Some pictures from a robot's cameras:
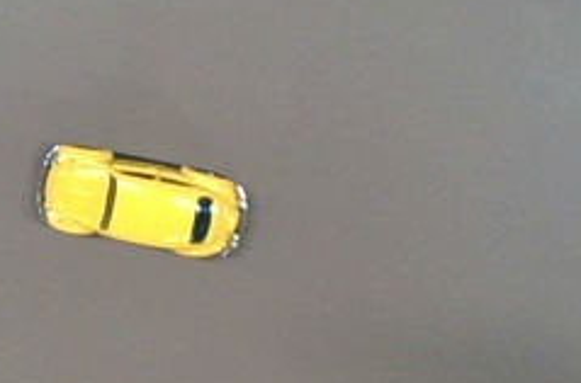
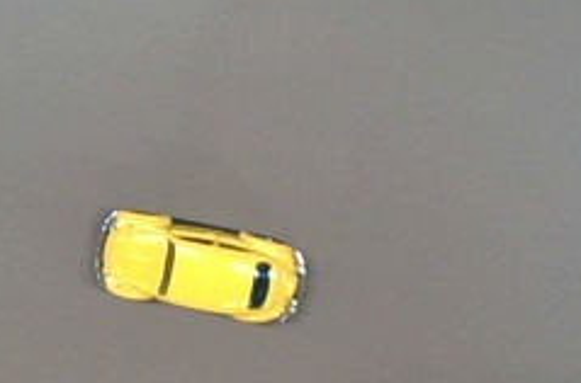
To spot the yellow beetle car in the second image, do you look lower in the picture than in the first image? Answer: yes
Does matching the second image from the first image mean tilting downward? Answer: no
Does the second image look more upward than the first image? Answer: yes
